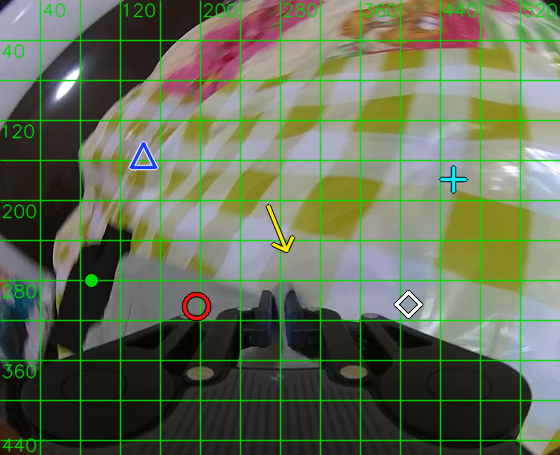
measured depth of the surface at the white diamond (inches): 4.8
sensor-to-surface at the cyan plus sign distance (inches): 5.5
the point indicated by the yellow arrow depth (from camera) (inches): 7.6
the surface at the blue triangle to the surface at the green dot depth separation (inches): 7.1
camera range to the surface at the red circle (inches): 8.1
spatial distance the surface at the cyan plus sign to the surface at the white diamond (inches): 3.5
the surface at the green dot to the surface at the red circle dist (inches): 12.8
